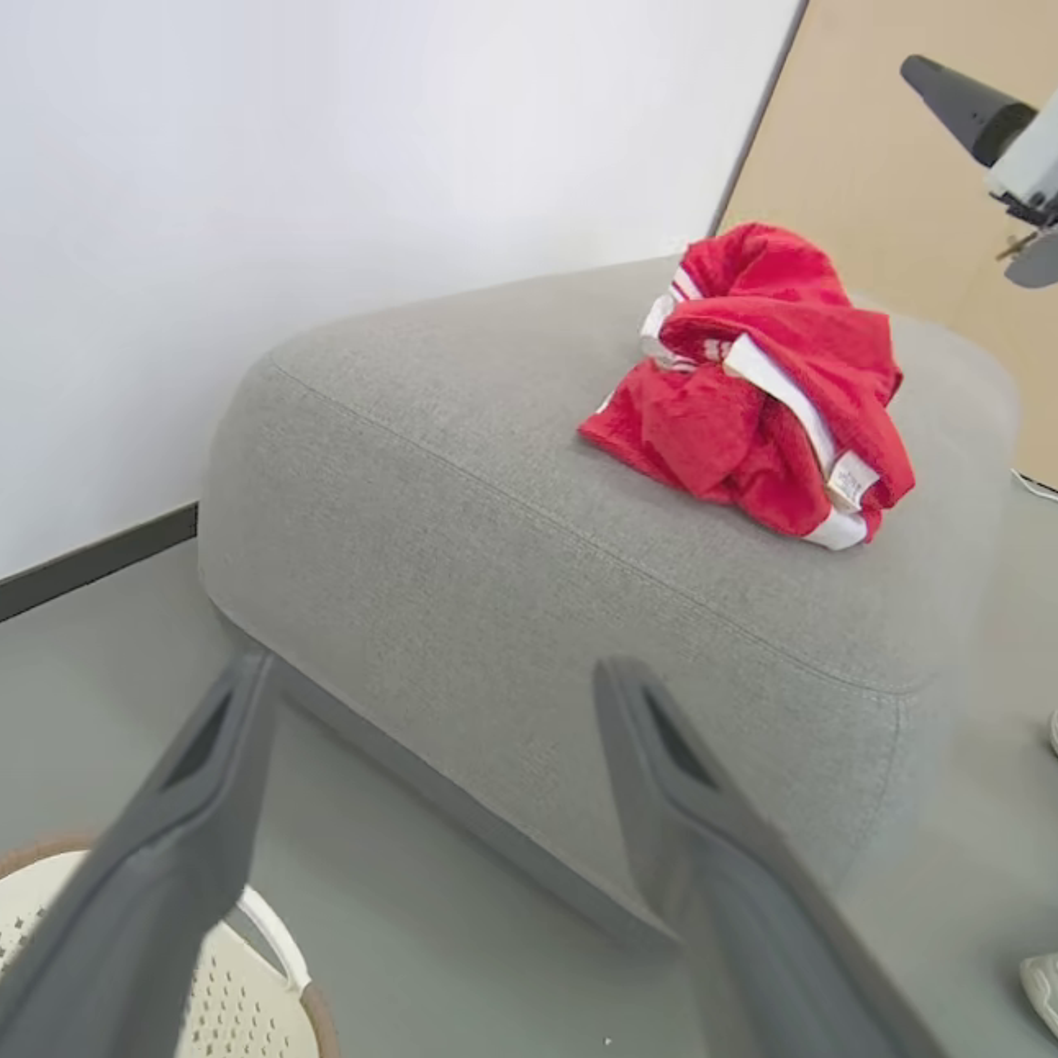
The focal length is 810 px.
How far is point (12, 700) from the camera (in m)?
0.700
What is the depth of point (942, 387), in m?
0.810
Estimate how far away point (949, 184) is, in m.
1.607
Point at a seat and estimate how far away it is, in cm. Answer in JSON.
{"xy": [552, 539], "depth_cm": 48.7}
